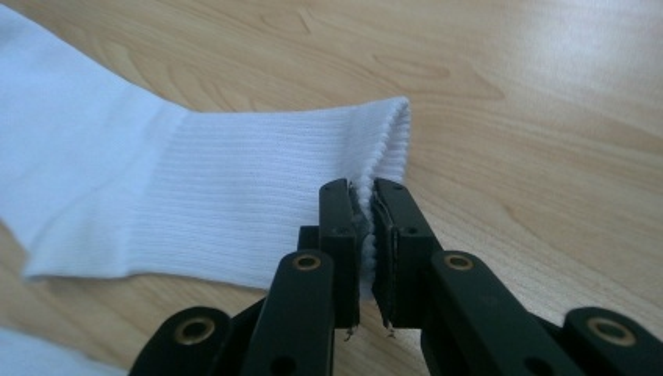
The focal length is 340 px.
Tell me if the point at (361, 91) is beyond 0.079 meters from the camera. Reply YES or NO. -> YES.
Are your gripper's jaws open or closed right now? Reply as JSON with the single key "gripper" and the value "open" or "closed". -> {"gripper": "closed"}
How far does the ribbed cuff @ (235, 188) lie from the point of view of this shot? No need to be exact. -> I'd estimate 0.12 meters.
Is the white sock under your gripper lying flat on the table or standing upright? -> Lying flat
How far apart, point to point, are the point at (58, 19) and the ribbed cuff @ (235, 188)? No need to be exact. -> Close to 0.18 meters.
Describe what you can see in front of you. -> A white sock with a ribbed cuff lies on a light wood-grain surface, and the black jaws of my gripper are at the edge of its cuff. Part of another piece of white fabric shows in the bottom left corner.
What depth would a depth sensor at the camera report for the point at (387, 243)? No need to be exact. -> Its depth is about 0.08 meters.
